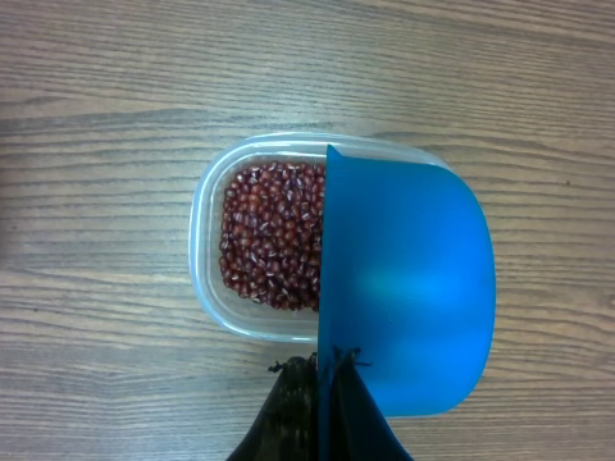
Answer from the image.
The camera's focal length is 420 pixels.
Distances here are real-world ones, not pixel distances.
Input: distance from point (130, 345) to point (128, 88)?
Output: 18.1 cm
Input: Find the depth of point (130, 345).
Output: 30.5 cm
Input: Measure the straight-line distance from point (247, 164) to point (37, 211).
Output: 15.7 cm
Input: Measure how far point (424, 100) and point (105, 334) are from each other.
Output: 28.8 cm
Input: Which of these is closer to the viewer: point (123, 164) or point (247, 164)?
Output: point (247, 164)
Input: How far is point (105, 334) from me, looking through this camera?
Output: 30.3 cm
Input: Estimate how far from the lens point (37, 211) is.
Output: 29.4 cm
